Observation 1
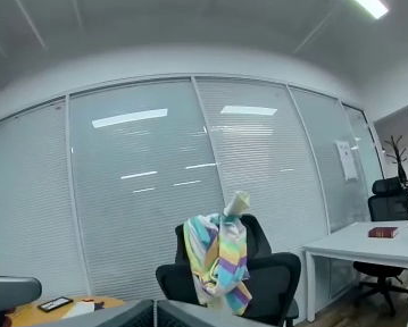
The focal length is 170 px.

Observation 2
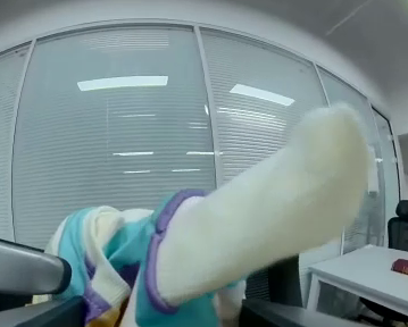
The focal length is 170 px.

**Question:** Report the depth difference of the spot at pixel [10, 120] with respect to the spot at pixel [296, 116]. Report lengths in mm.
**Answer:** About -584 millimetres

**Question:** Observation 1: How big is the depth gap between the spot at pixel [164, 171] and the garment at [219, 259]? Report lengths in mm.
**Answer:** About 756 millimetres

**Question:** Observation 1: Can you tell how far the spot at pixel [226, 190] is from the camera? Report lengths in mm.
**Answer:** About 1250 millimetres

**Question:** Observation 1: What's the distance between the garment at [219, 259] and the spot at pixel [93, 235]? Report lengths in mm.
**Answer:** About 898 millimetres

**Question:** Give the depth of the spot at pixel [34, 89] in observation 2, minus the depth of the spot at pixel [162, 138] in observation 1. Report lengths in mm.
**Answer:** -570 millimetres

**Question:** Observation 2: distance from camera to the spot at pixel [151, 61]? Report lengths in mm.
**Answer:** About 894 millimetres

